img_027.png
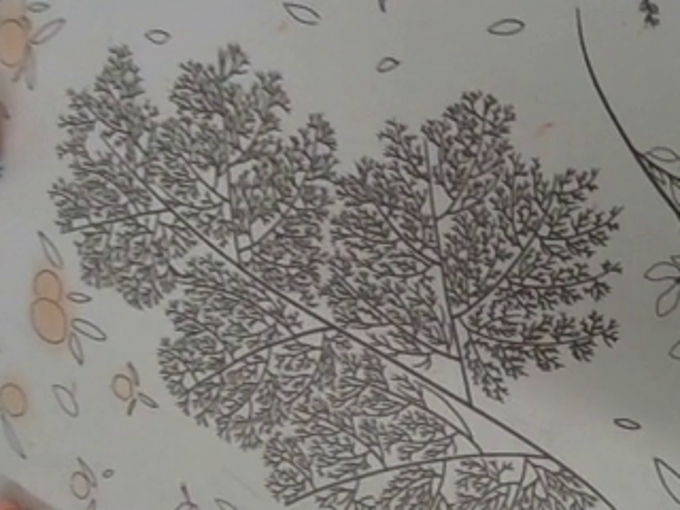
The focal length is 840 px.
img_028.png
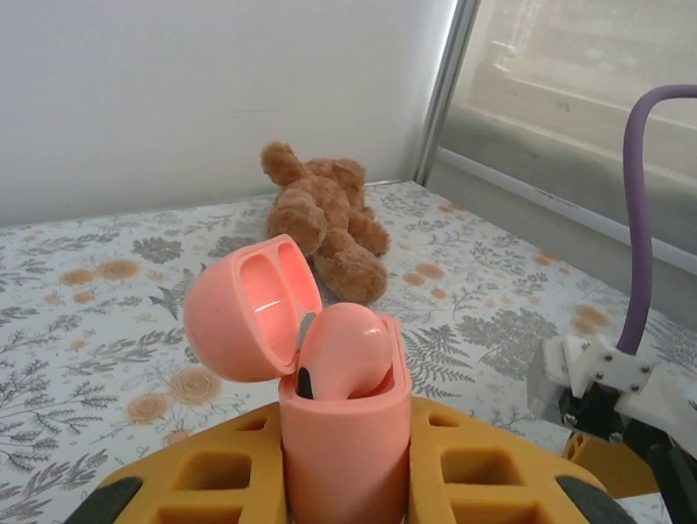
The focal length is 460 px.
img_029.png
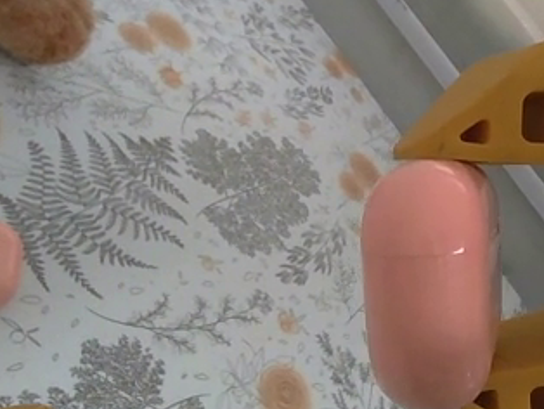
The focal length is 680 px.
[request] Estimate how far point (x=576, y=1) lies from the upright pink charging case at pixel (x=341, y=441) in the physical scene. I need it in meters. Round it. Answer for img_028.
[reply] 0.91 m
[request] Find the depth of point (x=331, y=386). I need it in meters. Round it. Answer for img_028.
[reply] 0.07 m
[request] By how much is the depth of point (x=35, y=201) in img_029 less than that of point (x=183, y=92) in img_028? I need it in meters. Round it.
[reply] 0.25 m
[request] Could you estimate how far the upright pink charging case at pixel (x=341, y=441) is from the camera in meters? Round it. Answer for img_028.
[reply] 0.07 m
